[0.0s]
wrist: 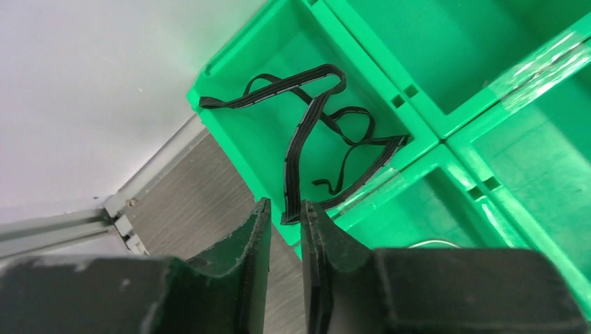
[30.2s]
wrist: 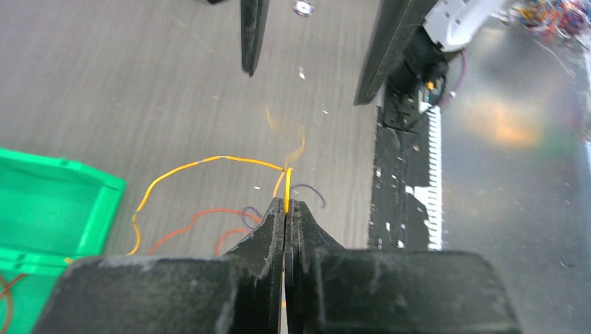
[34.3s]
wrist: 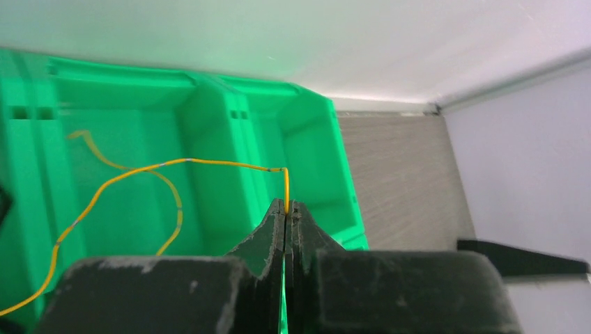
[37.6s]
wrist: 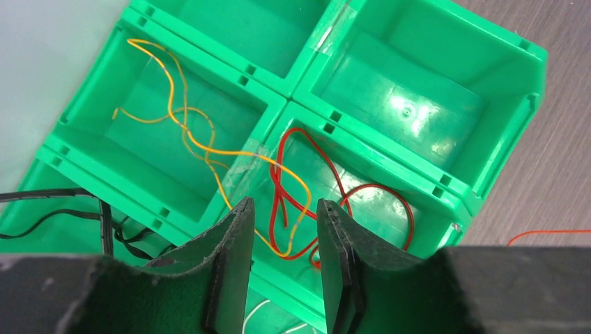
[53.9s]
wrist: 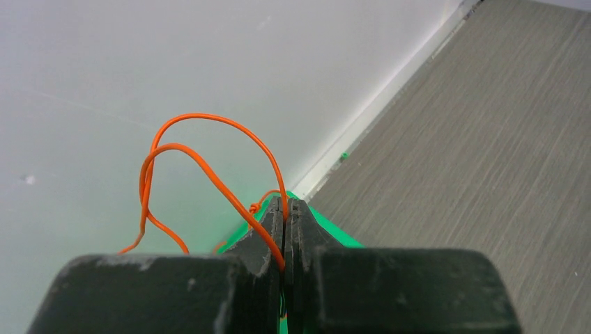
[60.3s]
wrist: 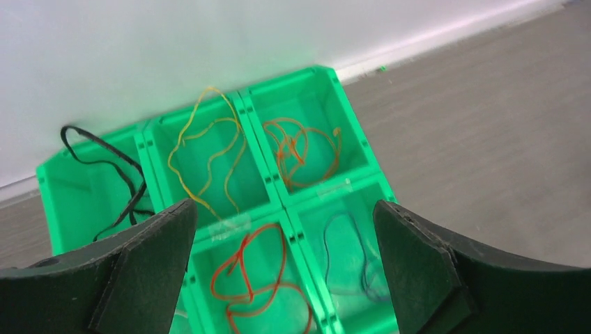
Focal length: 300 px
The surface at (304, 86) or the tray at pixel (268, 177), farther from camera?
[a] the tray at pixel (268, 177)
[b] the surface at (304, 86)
[b] the surface at (304, 86)
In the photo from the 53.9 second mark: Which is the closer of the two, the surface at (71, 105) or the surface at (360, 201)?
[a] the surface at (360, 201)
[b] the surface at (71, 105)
[b] the surface at (71, 105)
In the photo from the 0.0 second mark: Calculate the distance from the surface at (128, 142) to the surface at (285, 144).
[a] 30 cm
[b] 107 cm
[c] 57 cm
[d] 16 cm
[d] 16 cm
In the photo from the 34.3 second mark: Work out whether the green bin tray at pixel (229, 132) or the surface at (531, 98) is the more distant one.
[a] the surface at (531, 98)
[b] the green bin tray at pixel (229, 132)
[a] the surface at (531, 98)
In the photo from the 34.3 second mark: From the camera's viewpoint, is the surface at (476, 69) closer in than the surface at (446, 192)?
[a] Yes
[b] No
[a] Yes
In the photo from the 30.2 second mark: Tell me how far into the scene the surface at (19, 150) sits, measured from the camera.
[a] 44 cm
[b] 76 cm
[a] 44 cm
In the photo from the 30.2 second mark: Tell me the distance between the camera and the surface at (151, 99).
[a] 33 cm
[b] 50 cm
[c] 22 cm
[b] 50 cm
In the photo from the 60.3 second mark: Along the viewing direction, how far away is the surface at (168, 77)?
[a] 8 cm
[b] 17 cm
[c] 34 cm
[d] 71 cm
[c] 34 cm
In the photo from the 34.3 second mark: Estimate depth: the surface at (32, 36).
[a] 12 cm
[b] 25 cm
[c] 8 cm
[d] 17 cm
[d] 17 cm
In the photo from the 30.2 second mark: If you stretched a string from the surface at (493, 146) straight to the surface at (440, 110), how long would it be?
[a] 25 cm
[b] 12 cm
[b] 12 cm
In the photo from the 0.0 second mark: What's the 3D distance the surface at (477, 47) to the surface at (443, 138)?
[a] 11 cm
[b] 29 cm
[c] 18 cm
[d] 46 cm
[a] 11 cm
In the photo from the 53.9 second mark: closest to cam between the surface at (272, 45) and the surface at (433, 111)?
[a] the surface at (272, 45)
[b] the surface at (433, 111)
[a] the surface at (272, 45)
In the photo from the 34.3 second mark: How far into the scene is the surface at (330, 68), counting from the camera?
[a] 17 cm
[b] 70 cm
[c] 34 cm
[c] 34 cm
